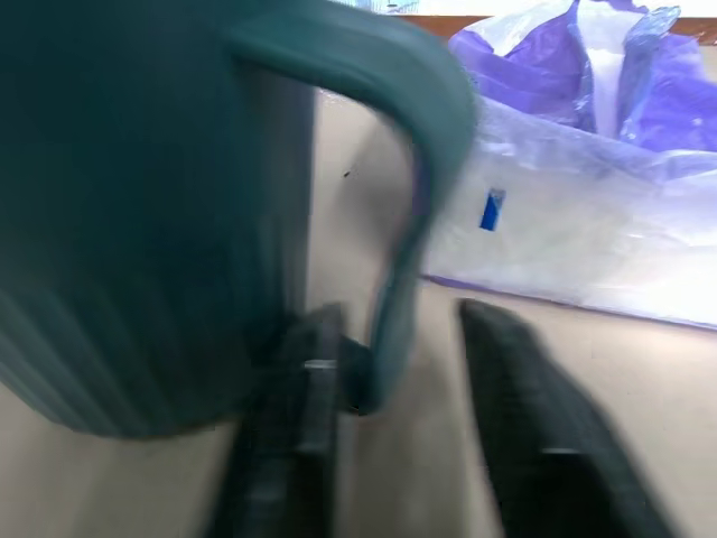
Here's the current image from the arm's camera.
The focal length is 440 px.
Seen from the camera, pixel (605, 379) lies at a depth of 0.12 m.
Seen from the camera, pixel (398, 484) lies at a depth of 0.09 m.
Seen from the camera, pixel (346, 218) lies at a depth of 0.16 m.
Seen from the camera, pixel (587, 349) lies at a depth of 0.13 m.
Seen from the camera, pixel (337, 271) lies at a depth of 0.14 m.
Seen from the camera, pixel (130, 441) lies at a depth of 0.10 m.
